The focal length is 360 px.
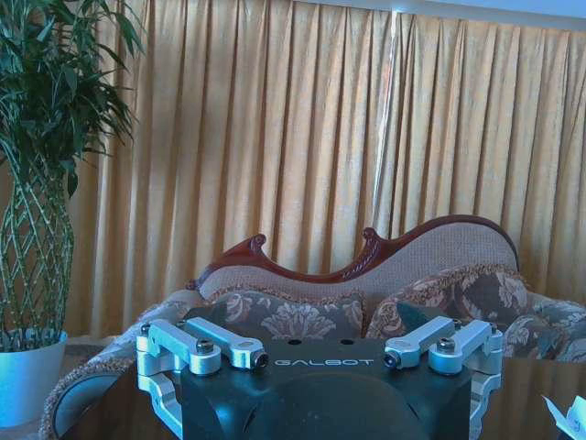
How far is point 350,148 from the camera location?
92.22 inches

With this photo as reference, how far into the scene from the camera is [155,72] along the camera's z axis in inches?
89.68

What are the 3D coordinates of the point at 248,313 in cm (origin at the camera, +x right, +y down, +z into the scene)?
(-19.4, 37.4, 152.6)

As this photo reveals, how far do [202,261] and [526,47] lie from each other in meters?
2.598

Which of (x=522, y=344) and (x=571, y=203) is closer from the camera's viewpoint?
(x=522, y=344)

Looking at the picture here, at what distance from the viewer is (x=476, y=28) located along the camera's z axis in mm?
2387

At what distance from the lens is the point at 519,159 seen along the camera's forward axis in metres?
2.439

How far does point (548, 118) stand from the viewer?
2.441m

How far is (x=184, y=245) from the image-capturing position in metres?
2.388

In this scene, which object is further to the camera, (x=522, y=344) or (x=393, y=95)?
(x=393, y=95)

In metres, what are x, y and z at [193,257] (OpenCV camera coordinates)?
(-0.669, 0.216, 2.395)

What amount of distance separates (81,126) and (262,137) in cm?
107.4

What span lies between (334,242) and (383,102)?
0.968m

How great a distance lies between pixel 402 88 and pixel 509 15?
78.8 cm

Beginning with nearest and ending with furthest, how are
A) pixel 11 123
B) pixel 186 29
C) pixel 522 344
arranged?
pixel 522 344 < pixel 11 123 < pixel 186 29

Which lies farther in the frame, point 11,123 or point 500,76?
point 500,76

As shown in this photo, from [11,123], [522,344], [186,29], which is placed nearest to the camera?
[522,344]

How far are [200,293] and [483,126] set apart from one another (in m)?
2.119

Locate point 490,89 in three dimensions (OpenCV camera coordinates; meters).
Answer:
(1.321, -0.911, 2.411)

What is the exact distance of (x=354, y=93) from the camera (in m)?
2.332

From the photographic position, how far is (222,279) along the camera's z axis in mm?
1738

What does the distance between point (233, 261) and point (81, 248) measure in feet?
3.832

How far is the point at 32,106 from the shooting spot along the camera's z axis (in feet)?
4.925
